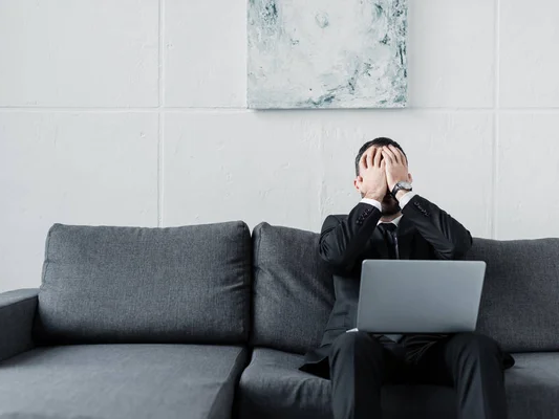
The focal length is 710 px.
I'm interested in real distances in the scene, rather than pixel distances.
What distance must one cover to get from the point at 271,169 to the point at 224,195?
25 cm

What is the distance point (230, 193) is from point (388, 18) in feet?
3.55

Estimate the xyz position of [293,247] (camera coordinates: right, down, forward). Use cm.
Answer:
(5, 15, 283)

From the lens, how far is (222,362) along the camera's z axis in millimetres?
2404

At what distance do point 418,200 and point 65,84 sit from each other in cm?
178

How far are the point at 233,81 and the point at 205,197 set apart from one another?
0.56m

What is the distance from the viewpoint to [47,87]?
333 centimetres

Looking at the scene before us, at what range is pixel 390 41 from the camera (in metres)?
3.26

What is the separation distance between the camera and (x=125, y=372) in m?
2.22

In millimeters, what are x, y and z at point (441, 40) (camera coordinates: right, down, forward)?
(750, -787, 3314)

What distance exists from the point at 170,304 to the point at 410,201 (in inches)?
38.6

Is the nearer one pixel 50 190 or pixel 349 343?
pixel 349 343

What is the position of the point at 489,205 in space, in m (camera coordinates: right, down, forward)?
(0.97, -0.02, 3.30)

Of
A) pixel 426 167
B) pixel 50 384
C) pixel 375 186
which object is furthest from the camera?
pixel 426 167

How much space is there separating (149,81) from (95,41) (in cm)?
31

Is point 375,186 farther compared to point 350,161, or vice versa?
point 350,161

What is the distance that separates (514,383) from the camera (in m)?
2.23

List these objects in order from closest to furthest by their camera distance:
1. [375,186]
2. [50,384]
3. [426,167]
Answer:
[50,384] < [375,186] < [426,167]

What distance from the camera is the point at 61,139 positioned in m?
3.33

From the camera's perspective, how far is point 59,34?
10.9 ft

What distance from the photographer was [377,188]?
2579mm

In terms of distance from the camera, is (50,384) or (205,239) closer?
(50,384)

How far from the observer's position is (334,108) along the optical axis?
10.7 ft
